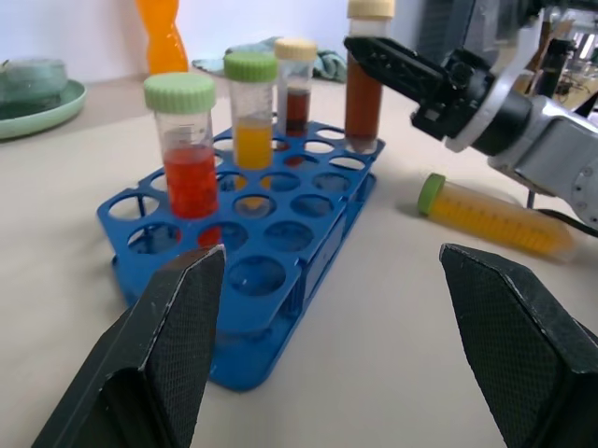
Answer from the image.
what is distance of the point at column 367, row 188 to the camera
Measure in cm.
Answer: 32.8 cm.
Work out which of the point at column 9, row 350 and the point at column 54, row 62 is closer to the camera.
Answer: The point at column 9, row 350.
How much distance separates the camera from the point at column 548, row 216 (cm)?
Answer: 29.1 cm.
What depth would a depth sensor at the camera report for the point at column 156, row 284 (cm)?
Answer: 7.3 cm.
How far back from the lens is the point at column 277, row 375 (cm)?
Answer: 17.6 cm.
